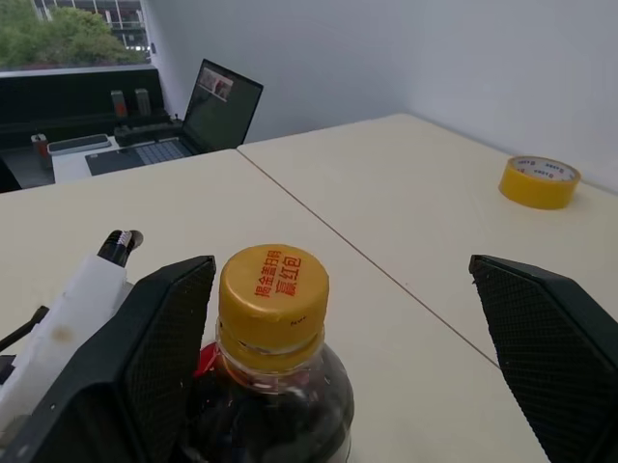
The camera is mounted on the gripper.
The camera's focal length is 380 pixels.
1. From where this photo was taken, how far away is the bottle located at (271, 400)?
107 millimeters
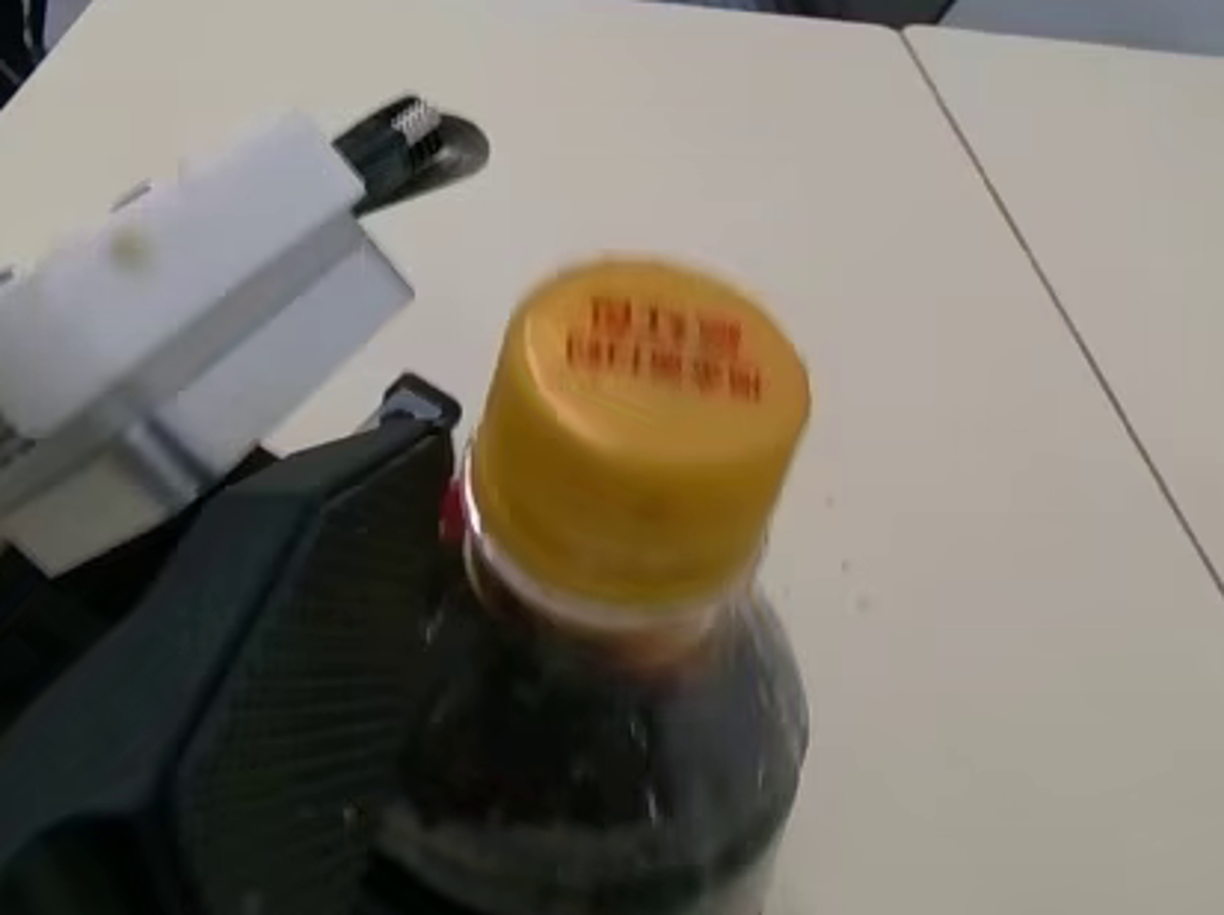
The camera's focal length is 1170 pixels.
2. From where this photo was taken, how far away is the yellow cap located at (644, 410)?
93 millimeters
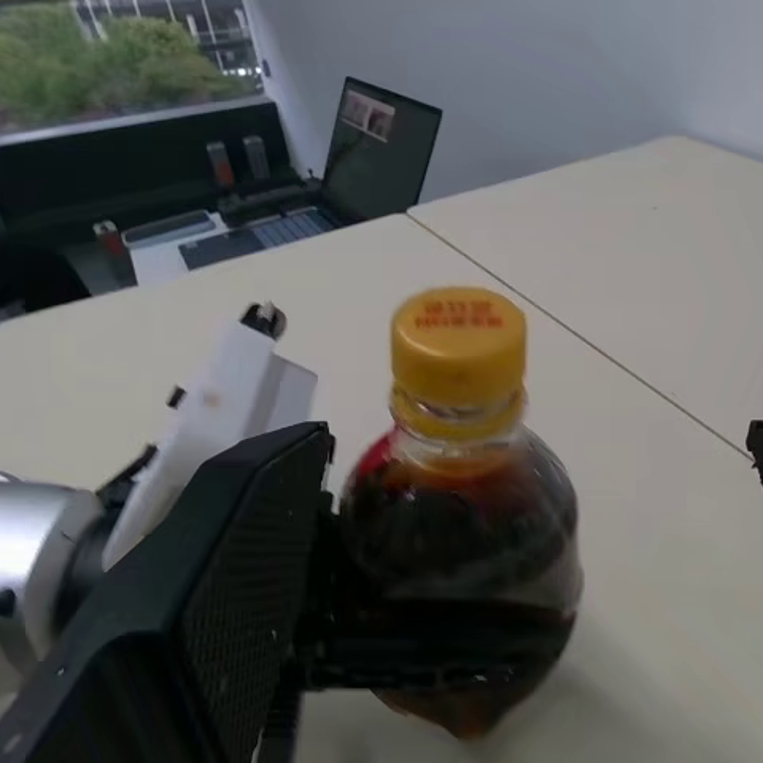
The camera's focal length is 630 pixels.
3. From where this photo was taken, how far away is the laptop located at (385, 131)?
968 millimeters
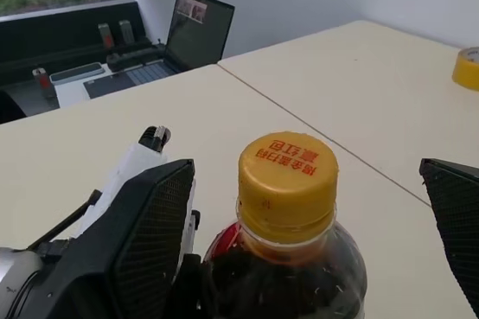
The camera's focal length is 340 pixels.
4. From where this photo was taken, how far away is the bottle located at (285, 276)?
99 millimeters
